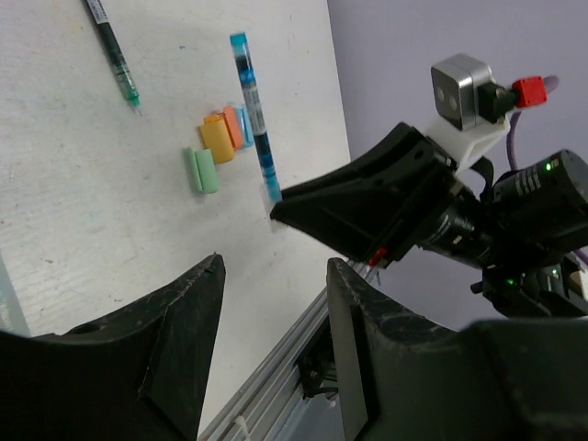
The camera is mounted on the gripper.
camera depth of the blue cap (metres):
0.194
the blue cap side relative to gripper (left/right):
left
